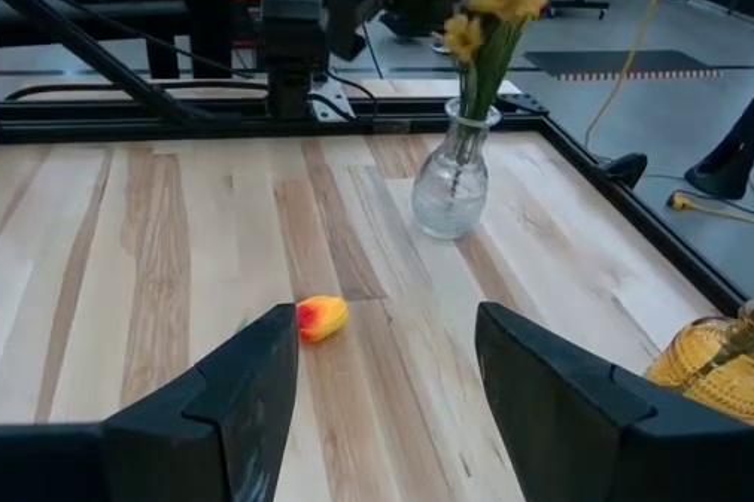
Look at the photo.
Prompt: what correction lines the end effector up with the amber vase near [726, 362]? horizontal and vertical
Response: right 220 mm, down 114 mm

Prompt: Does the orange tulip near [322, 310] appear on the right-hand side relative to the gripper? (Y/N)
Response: N

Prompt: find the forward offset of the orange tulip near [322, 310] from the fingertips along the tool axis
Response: about 247 mm

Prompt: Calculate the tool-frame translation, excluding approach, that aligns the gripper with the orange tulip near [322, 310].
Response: left 28 mm, down 130 mm

